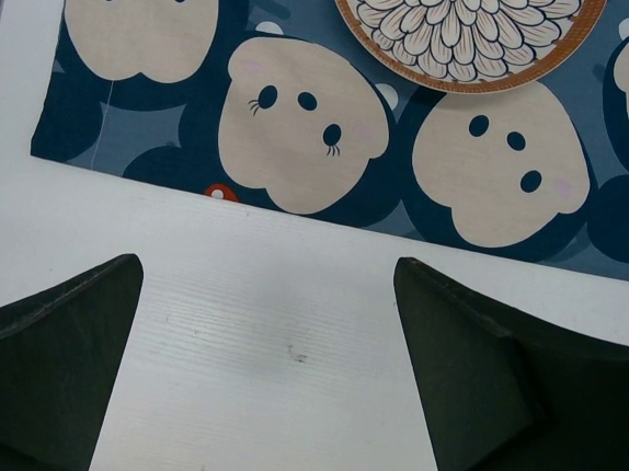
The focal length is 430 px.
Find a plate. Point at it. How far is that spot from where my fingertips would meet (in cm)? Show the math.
Where the fingertips would meet: at (268, 264), depth ≈ 14.9 cm
Plate: at (461, 19), depth ≈ 32.6 cm
Ahead = object depth − fingertip depth = 32.6 − 14.9 = 17.7 cm
Right of the fingertips ≈ 14.2 cm
Down from the fingertips ≈ -16.8 cm
Distance = √(ahead² + right² + down²) = √(17.7² + 14.2² + (-16.8)²) = 28.2 cm
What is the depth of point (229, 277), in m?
0.333
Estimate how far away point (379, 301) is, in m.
0.333
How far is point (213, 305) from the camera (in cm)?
33.3
